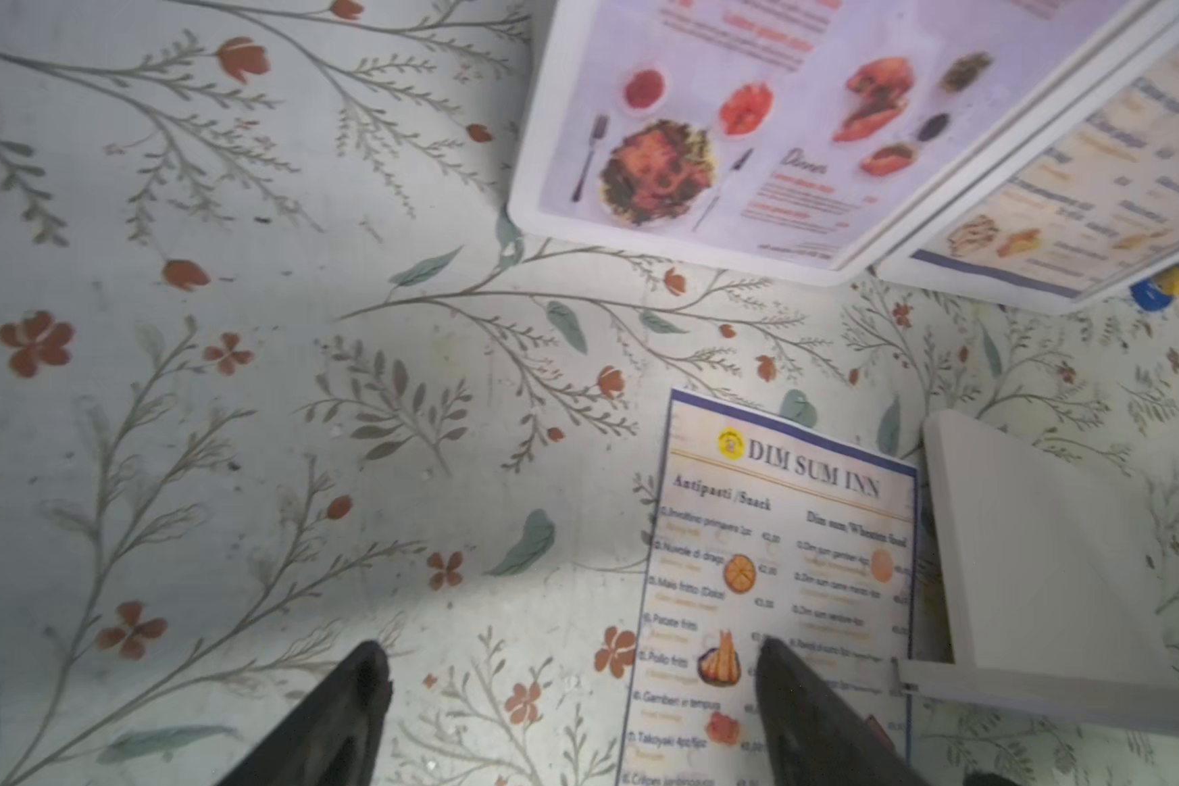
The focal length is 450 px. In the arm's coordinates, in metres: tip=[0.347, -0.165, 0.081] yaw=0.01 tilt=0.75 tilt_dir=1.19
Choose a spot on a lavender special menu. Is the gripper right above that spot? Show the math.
Lavender special menu: pixel (759, 122)
Where the gripper would land: (505, 603)
Gap right in the image ≈ 0.060 m
Gap up in the image ≈ 0.136 m
Image right, in the arm's axes = (cos(yaw), sin(yaw)) = (cos(0.01), sin(0.01)) = (1.000, 0.010)
Image up, in the arm's axes = (-sin(yaw), cos(yaw)) = (-0.010, 1.000)
Move = gap right * image right + gap up * image up = 0.060 * (1.000, 0.010) + 0.136 * (-0.010, 1.000) = (0.059, 0.137) m
New position = tip + move = (0.347, -0.165) + (0.059, 0.137) = (0.406, -0.028) m
Distance to move = sqrt(0.059^2 + 0.137^2) = 0.149 m
Lined up (within 0.02 m)? 0.149 >= 0.02, so no
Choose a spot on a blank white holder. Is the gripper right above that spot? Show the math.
Blank white holder: pixel (1051, 589)
Where the gripper would land: (505, 603)
Gap right in the image ≈ 0.287 m
Gap up in the image ≈ -0.011 m (measured parallel to the ground, though from here the point appears above the landing spot)
Image right, in the arm's axes = (cos(yaw), sin(yaw)) = (cos(0.01), sin(0.01)) = (1.000, 0.010)
Image up, in the arm's axes = (-sin(yaw), cos(yaw)) = (-0.010, 1.000)
Move = gap right * image right + gap up * image up = 0.287 * (1.000, 0.010) + (-0.011) * (-0.010, 1.000) = (0.287, -0.008) m
New position = tip + move = (0.347, -0.165) + (0.287, -0.008) = (0.634, -0.173) m
Distance to move = sqrt(0.287^2 + (-0.008)^2) = 0.287 m
Lined up (within 0.02 m)? 0.287 >= 0.02, so no
